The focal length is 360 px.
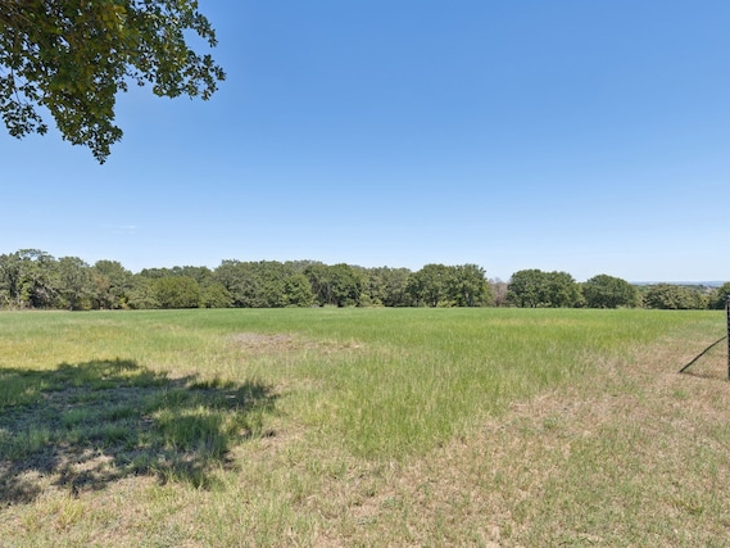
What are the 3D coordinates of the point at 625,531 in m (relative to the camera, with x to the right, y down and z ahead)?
(2.14, 2.13, 2.95)

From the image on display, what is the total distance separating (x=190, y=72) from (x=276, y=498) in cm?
679

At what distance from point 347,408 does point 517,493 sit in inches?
119

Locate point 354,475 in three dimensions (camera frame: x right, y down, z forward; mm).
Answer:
(-115, 2217, 3911)

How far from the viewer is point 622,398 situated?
677 centimetres

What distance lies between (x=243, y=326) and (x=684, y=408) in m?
21.0

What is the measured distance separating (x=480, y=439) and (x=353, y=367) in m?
4.93

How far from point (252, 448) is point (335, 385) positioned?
319cm

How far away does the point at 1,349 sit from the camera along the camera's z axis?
43.6 ft

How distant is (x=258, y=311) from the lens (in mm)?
41405

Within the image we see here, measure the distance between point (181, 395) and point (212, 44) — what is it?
21.5ft

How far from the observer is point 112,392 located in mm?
7510

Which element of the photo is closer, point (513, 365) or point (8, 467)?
point (8, 467)

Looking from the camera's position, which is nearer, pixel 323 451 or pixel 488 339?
pixel 323 451

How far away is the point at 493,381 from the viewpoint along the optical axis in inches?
304

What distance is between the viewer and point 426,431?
16.2 ft

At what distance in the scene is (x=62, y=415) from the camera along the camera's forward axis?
19.6 feet

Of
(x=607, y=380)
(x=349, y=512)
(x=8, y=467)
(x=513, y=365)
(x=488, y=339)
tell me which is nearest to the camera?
(x=349, y=512)

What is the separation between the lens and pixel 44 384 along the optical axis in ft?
25.9

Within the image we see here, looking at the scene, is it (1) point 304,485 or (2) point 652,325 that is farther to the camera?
(2) point 652,325

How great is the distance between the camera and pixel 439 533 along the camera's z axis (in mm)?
2942

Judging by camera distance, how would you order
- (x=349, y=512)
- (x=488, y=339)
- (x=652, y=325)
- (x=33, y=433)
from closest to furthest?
(x=349, y=512) < (x=33, y=433) < (x=488, y=339) < (x=652, y=325)

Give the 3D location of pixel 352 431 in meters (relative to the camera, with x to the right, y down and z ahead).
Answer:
(-0.18, 2.22, 4.99)
